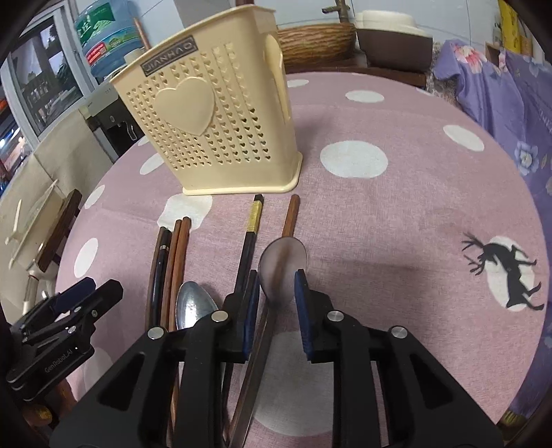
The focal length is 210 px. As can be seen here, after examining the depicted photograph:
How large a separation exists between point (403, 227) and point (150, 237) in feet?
0.781

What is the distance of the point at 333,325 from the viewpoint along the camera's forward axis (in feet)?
0.234

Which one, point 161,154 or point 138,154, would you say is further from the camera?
point 138,154

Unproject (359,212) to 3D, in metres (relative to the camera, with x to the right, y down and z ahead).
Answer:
(0.066, -0.008, 0.159)

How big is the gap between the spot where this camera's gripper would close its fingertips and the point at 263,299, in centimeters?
1.9

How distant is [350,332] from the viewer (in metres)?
0.066

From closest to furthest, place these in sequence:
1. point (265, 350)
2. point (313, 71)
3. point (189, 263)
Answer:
point (265, 350) → point (189, 263) → point (313, 71)

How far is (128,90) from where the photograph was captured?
119 millimetres

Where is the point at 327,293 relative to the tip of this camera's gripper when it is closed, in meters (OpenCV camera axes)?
(0.031, 0.009, -0.002)

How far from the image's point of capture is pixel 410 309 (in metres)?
0.105

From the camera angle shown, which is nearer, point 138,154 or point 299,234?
point 299,234

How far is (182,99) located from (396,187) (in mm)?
190

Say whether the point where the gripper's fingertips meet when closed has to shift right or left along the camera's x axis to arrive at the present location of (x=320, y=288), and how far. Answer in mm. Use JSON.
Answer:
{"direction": "right", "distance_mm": 27}

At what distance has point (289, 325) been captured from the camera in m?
0.120

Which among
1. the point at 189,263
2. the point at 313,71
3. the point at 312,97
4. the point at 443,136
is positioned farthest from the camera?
the point at 313,71

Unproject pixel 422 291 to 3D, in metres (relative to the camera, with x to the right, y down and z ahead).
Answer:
(0.095, 0.045, 0.109)

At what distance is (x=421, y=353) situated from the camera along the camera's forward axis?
0.050m

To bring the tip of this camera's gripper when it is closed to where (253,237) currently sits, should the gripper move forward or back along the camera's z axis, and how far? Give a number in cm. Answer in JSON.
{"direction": "forward", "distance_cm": 3.5}

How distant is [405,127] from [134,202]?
38.6 cm

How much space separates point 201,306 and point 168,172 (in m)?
0.228

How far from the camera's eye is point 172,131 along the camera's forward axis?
0.156 m

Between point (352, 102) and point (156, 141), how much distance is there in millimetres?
291

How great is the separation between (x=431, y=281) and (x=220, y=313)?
0.131 meters

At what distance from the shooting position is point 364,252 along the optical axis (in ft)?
0.452

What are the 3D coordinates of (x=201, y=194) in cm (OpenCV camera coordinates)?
(-8.0, -3.0, 21.7)

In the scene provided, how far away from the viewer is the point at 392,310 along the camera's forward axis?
4.28 inches
